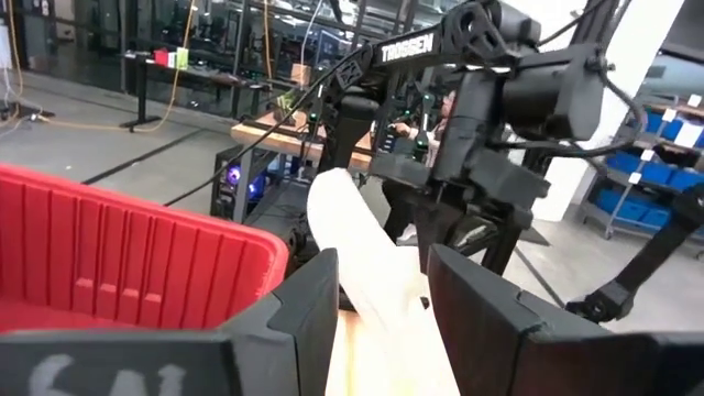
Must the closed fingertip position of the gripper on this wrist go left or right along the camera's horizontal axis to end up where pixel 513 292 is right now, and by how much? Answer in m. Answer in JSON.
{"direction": "right", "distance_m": 0.023}

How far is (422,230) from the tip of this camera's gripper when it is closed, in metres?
0.266

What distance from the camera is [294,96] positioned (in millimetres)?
2457

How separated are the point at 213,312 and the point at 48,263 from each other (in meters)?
0.238

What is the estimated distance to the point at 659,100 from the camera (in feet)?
14.136

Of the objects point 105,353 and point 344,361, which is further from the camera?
point 344,361

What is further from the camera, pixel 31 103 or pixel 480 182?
pixel 31 103

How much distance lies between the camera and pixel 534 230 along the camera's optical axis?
4.115 meters

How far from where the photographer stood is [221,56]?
4.141 metres

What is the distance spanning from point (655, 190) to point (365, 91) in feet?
17.640

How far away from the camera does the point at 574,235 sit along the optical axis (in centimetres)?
427.8

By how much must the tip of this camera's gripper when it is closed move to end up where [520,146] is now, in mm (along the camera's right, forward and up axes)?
(149, 229, 71)

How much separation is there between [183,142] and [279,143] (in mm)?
2529

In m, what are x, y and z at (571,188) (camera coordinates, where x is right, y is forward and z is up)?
(2.788, 4.537, 0.165)

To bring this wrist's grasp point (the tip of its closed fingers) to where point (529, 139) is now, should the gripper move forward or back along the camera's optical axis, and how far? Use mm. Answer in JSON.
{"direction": "forward", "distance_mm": 220}

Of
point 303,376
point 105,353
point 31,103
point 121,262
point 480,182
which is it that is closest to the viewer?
point 105,353

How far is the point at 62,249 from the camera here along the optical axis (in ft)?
1.607

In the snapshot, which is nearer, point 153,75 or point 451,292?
point 451,292

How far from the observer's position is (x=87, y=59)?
4.597m

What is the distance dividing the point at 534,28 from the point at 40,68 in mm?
6218

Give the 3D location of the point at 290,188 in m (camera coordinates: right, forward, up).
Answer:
(-0.506, 2.854, 0.103)

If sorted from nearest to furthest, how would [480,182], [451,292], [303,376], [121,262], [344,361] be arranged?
[303,376] < [451,292] < [480,182] < [121,262] < [344,361]

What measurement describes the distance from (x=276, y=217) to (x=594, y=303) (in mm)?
1906

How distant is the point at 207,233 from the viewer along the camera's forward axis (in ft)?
1.610

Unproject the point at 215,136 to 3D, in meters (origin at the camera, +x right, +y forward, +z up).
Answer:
(-1.675, 4.277, 0.777)

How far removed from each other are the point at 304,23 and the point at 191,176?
2.248 metres

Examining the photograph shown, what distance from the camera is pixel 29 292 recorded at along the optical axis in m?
0.512
